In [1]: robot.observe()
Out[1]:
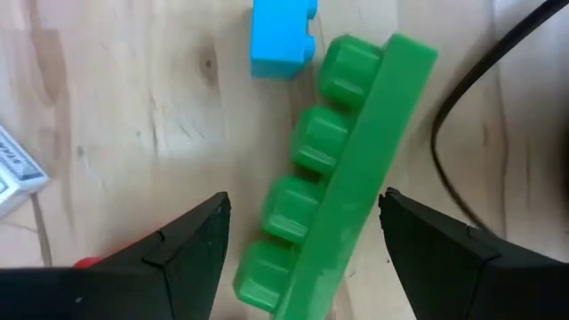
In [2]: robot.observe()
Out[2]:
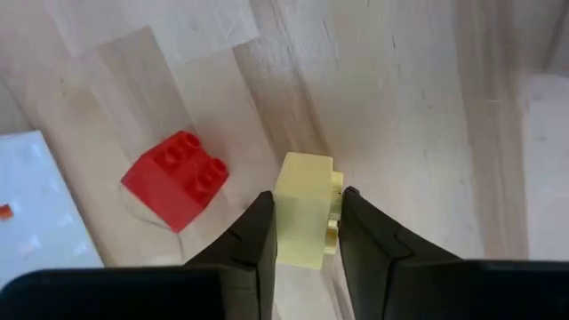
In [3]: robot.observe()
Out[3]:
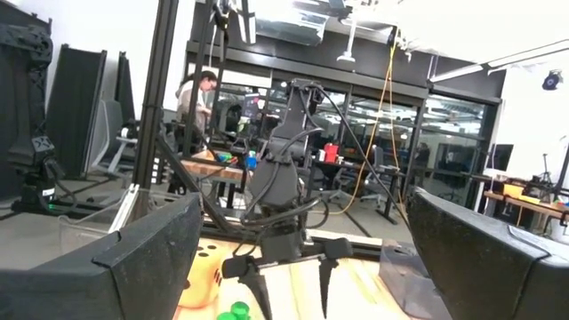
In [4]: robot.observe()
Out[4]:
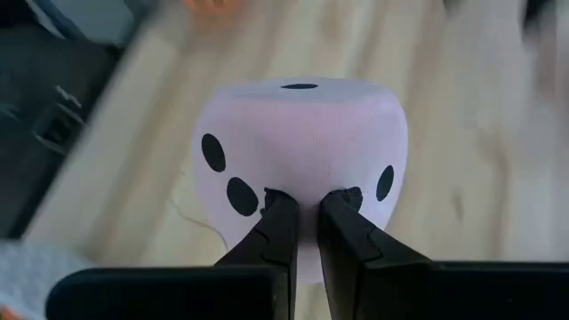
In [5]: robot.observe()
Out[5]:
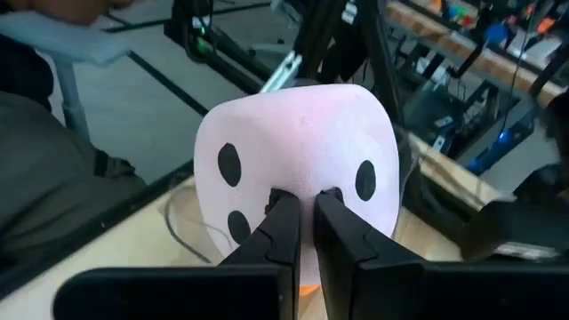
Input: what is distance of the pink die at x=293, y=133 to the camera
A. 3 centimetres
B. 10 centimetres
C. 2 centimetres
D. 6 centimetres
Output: B
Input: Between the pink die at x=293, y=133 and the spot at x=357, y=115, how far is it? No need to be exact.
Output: 3 centimetres
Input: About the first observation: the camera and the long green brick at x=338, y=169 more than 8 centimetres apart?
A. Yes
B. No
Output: A
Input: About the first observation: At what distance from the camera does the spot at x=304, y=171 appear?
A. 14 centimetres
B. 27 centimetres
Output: A
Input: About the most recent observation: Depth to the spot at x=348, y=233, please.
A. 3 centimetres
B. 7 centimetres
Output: B
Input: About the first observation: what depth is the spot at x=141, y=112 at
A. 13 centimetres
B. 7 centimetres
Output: A
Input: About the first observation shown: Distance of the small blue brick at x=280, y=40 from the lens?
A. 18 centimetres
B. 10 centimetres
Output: B
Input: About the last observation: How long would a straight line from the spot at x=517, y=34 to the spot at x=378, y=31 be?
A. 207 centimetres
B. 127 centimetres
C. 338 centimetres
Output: B
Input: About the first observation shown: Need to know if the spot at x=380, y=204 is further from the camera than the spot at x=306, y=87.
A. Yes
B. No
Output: B
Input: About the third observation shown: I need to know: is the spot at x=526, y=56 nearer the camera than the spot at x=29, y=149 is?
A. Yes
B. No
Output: B
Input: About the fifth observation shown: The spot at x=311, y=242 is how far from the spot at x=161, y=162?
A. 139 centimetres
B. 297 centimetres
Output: A
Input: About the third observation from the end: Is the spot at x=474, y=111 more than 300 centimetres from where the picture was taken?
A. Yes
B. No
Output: A
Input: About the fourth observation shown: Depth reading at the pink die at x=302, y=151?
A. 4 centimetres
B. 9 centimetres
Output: B
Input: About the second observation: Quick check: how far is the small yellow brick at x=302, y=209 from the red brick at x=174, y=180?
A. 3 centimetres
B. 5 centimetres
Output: B
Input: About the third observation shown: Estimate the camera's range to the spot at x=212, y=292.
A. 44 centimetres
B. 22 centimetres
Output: A
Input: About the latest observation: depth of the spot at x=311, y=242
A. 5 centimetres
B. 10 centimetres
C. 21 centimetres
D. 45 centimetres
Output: B
